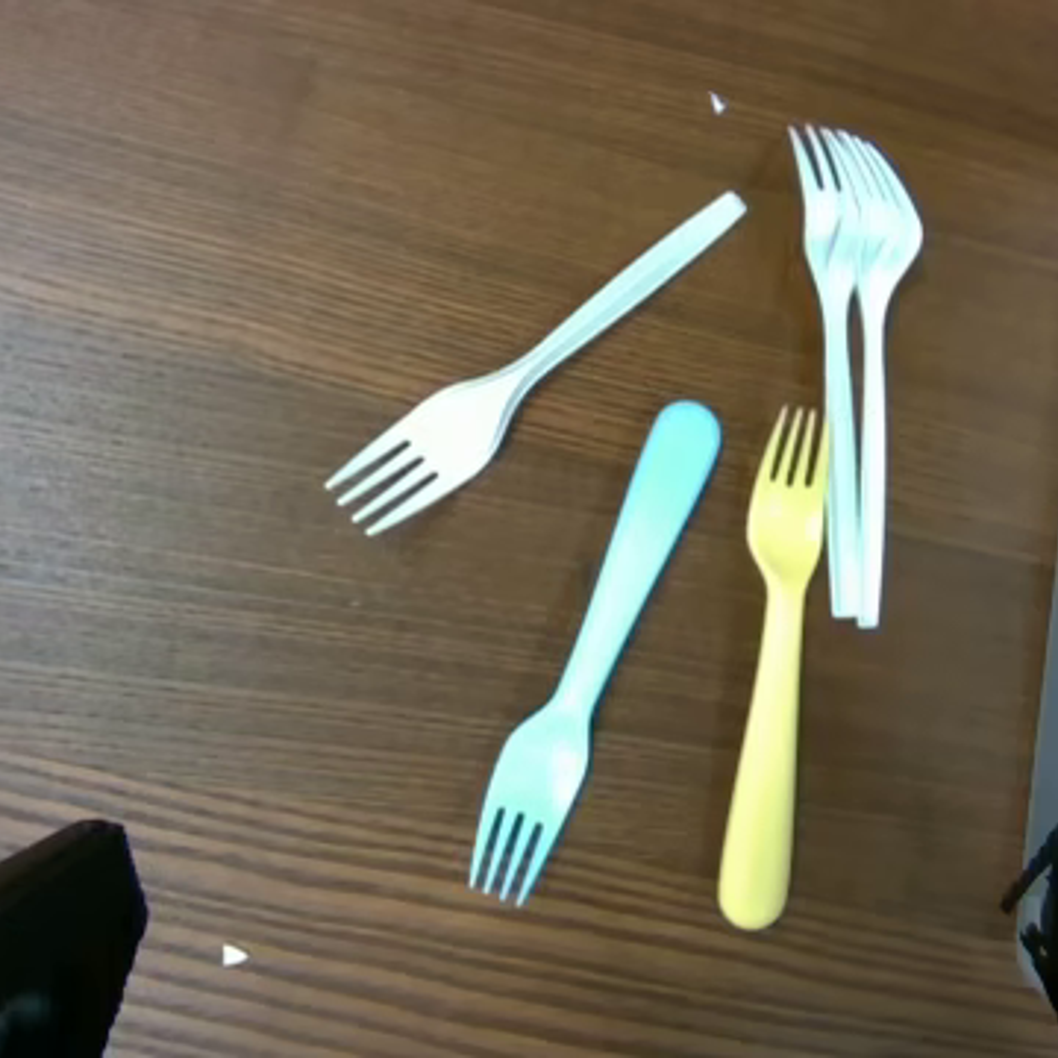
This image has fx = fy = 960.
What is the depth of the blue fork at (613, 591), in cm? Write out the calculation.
Actual span ≈ 15.8 cm
Edge pixels: (490, 891), (691, 405)
Apparent span = √((691 - 490)² + (891 - 405)²) = 526 px
Depth = focal length · actual span / apparent span = 960 · 15.8 / 526 = 28.8 cm
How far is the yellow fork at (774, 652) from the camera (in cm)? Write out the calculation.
Actual span ≈ 16.2 cm
Edge pixels: (752, 928), (794, 409)
Apparent span = √((794 - 752)² + (928 - 409)²) = 521 px
Depth = focal length · actual span / apparent span = 960 · 16.2 / 521 = 29.9 cm
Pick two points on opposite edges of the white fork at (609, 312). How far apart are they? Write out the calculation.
Actual span ≈ 15.9 cm
Edge pixels: (362, 505), (745, 208)
Apparent span = √((745 - 362)² + (505 - 208)²) = 485 px
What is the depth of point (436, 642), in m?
0.282
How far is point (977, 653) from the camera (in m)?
0.318
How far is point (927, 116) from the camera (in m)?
0.337
